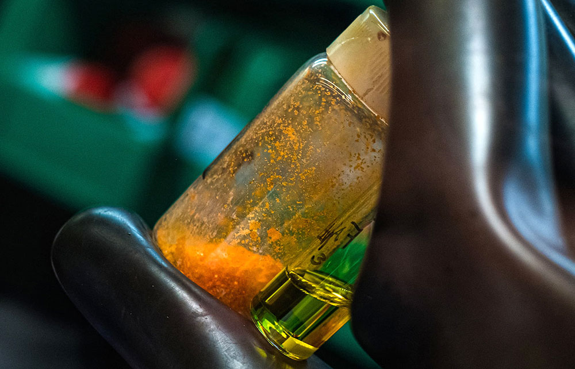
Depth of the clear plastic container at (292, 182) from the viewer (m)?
Roughly 0.171 m from the viewpoint.
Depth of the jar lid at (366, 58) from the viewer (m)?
Roughly 0.165 m from the viewpoint.
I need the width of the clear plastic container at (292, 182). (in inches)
It measures about 1.2 in.
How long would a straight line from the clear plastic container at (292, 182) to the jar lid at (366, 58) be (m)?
They're about 0.028 m apart.
